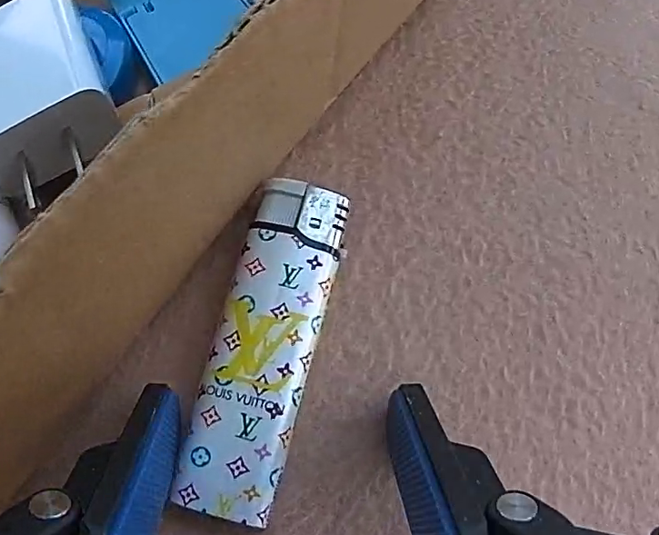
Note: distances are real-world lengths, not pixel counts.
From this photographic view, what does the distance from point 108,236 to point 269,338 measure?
1.90 inches

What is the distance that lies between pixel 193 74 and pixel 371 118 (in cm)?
8.4

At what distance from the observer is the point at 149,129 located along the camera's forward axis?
2.98 inches

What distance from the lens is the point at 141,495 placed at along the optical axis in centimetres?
8.5

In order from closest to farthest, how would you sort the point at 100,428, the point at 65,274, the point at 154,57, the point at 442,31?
the point at 65,274, the point at 100,428, the point at 154,57, the point at 442,31

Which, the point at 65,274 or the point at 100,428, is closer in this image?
the point at 65,274

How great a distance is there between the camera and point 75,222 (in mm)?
72

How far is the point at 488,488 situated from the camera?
0.085 m

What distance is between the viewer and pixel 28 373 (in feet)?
0.276

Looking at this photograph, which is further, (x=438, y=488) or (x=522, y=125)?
(x=522, y=125)

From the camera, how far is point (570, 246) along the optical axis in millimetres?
144

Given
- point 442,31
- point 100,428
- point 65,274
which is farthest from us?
point 442,31

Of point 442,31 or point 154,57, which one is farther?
point 442,31

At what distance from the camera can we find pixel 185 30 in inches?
5.85

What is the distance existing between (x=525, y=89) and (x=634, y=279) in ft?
0.219

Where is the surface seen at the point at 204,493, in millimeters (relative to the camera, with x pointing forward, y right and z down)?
(109, -25, 48)

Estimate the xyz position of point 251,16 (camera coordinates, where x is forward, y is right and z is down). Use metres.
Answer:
(0.083, -0.012, -0.040)

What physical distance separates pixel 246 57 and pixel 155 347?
7.3cm

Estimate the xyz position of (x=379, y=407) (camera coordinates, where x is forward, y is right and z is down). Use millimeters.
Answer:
(127, 12, 32)

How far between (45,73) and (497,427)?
132 millimetres

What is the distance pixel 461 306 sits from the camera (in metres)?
0.136

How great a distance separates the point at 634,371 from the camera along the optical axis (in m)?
0.132

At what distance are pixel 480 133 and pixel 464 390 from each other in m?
0.073
